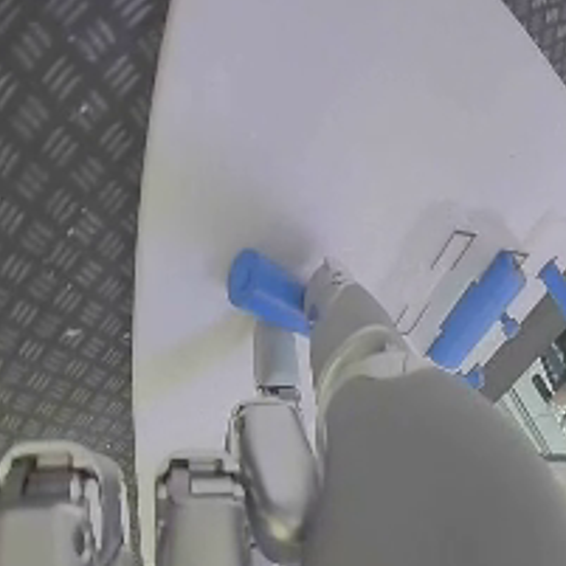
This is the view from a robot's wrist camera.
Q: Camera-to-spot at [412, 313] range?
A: approximately 182 mm
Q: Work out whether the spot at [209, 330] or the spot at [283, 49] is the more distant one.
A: the spot at [209, 330]
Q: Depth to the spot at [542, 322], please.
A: approximately 434 mm
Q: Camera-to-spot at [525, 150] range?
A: approximately 156 mm
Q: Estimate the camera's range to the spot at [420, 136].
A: approximately 125 mm
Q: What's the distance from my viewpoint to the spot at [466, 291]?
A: approximately 186 mm
